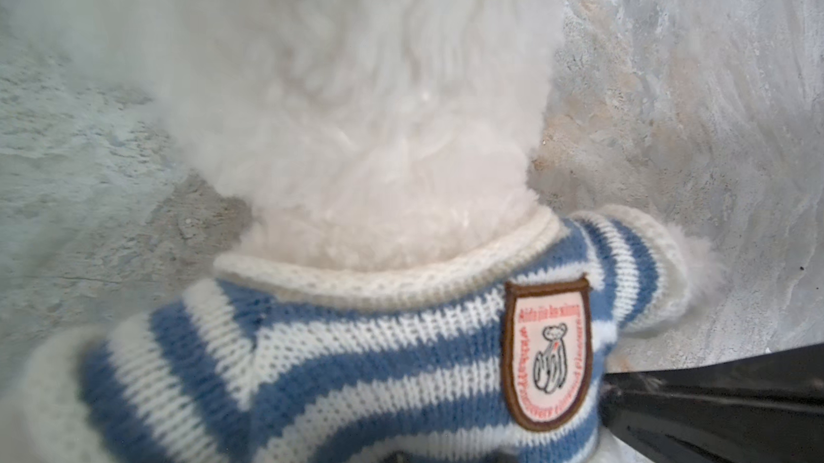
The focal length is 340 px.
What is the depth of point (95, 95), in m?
0.124
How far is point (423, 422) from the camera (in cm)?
7.8
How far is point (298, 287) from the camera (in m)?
0.074
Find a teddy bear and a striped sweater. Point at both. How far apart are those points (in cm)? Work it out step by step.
Teddy bear: pixel (200, 379), depth ≈ 7.0 cm
Striped sweater: pixel (251, 394), depth ≈ 7.2 cm
Offset across the image ≈ 1.0 cm
Depth offset = 7.2 - 7.0 = 0.2 cm
Total distance = √(offset across the image² + depth offset²) = √(1.0² + 0.2²) = 1.0 cm
